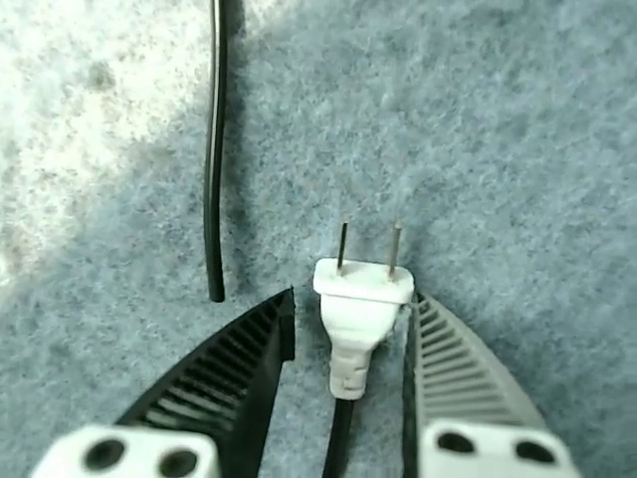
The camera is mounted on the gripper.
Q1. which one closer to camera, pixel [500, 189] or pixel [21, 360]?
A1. Pixel [500, 189]

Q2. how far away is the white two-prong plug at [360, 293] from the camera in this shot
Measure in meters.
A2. 0.114 m

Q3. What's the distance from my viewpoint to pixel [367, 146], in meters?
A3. 0.109 m

